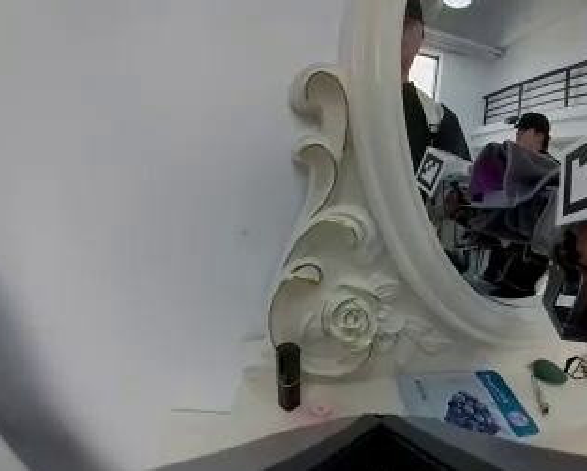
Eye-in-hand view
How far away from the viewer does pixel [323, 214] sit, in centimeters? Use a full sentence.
Pixel [323, 214] has a depth from the camera of 26.1 cm.
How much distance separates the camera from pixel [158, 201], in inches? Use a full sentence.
The camera sees pixel [158, 201] at a depth of 11.6 in.
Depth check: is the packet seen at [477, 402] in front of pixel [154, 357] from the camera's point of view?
yes
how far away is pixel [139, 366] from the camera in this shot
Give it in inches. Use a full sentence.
Pixel [139, 366] lies at roughly 13.9 in from the camera.
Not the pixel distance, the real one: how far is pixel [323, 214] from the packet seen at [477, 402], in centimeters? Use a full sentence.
In the real scene, pixel [323, 214] and the packet seen at [477, 402] are separated by 27.0 cm, point to point.
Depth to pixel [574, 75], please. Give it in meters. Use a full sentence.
From the viewpoint of this photo, pixel [574, 75] is 2.978 m away.
